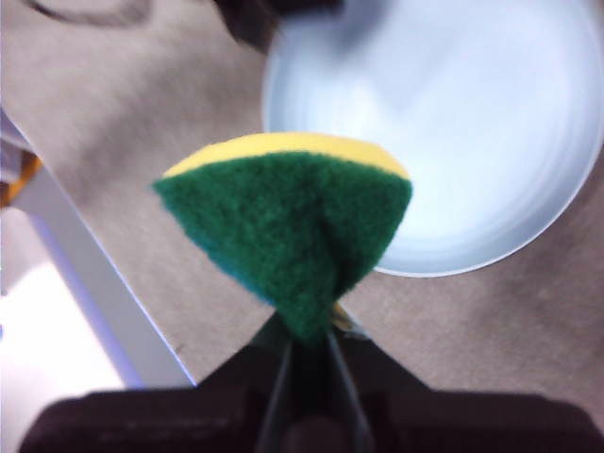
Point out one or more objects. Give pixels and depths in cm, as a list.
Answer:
- plate [473,123]: 29.3 cm
- cloth [284,227]: 9.2 cm

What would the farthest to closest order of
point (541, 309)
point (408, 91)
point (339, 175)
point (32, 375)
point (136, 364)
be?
point (32, 375) > point (136, 364) > point (408, 91) > point (541, 309) > point (339, 175)

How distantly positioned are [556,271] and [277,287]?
0.23 m

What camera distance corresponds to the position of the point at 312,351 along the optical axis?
0.10 metres

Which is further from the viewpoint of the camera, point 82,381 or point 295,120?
point 82,381

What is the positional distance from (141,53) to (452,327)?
0.38 meters

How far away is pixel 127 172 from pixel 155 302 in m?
0.13

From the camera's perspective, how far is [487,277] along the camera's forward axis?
0.898 feet

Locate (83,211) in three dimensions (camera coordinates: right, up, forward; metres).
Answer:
(-0.213, 0.013, 0.402)

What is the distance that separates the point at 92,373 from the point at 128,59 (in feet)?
0.98

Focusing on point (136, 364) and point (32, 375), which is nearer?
point (136, 364)

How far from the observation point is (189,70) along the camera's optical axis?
1.307 ft

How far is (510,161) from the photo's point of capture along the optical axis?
277 millimetres

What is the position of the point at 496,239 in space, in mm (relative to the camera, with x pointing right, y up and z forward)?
(116, -9, 265)

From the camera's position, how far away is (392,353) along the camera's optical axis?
0.28 metres

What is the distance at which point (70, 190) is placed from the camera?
414 millimetres

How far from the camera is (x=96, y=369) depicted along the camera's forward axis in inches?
14.57

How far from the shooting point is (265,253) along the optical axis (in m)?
0.09
